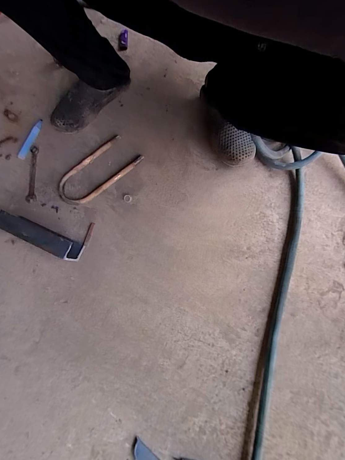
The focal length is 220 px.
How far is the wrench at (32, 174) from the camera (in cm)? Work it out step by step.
Opposite edges: (33, 145), (30, 202)
Real size across the view: about 15.9 cm
Size in pixels = sqrt((33 - 30)^2 + (202 - 145)^2) = 57 px
Distance from the camera = focal length * real size / size in pixels = 220 * 15.9 / 57 = 61.4 cm
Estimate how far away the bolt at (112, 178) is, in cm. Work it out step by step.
Opposite edges: (74, 205), (139, 155)
Real size across the view: about 21.9 cm
Size in pixels = sqrt((139 - 74)^2 + (205 - 155)^2) = 82 px
Distance from the camera = focal length * real size / size in pixels = 220 * 21.9 / 82 = 58.8 cm
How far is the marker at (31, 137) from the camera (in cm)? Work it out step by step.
Opposite edges: (41, 120), (19, 158)
Real size across the view: about 12.8 cm
Size in pixels = sqrt((41 - 19)^2 + (158 - 120)^2) = 44 px
Distance from the camera = focal length * real size / size in pixels = 220 * 12.8 / 44 = 64.0 cm
